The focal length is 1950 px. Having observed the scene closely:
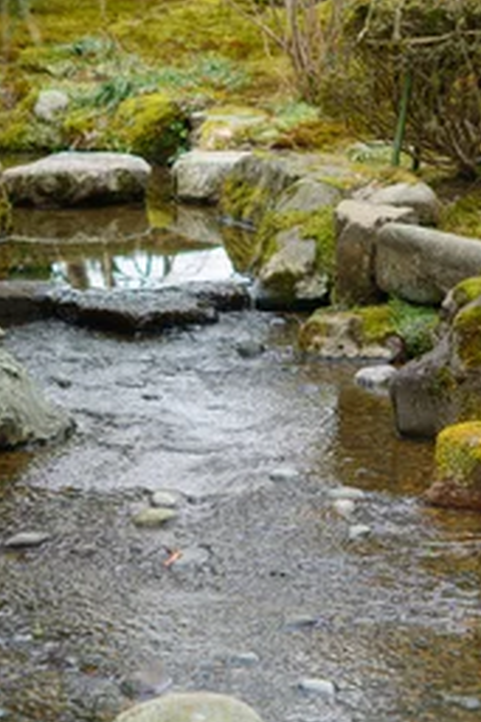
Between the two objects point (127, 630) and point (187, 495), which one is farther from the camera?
point (187, 495)

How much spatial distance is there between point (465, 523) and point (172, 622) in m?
1.07

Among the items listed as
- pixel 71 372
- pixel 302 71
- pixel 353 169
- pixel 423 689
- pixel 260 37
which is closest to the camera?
pixel 423 689

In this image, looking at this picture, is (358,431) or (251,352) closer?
(358,431)

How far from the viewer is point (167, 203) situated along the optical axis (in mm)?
11493

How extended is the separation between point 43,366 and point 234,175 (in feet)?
11.0

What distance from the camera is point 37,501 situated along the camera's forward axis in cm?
599

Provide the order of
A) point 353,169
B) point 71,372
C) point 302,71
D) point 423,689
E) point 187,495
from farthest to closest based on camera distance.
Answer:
point 302,71, point 353,169, point 71,372, point 187,495, point 423,689

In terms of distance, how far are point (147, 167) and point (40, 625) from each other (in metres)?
6.89

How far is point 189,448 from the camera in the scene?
256 inches

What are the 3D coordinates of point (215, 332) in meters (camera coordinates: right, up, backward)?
(-0.11, 0.12, -8.26)

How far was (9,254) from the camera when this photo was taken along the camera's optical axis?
10.2m

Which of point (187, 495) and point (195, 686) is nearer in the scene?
point (195, 686)

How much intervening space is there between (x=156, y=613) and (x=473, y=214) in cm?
437

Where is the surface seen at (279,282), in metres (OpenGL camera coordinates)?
(0.18, 0.35, -8.70)

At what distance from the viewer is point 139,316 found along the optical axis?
8307 mm

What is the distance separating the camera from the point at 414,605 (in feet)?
16.1

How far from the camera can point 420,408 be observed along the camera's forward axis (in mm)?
6524

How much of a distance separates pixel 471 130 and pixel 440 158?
52 cm

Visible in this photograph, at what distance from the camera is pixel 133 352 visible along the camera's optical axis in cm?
801

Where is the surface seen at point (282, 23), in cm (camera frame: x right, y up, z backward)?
(29, 229, -1320)

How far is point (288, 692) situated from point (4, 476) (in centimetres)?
213

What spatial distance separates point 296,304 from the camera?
28.4ft
